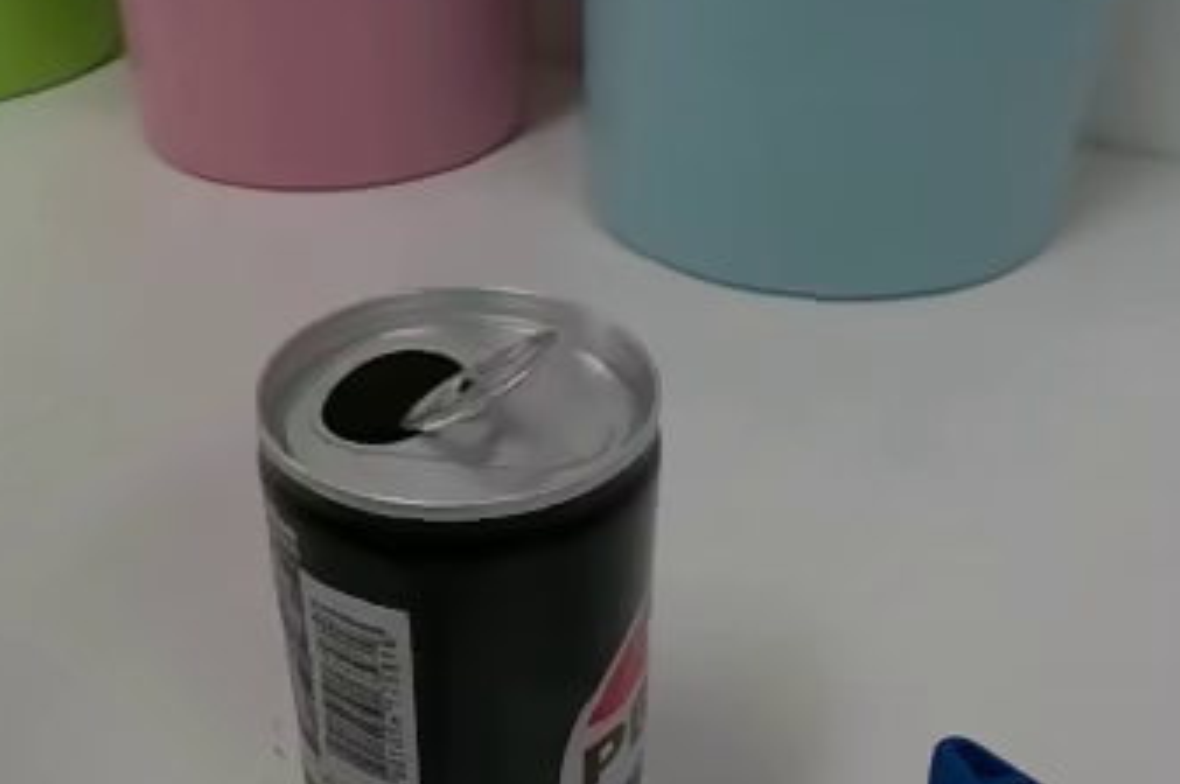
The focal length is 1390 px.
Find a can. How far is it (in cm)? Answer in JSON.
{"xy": [460, 663], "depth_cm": 16.6}
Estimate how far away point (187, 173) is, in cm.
49.2
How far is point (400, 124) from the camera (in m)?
0.469
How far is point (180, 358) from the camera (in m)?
0.384
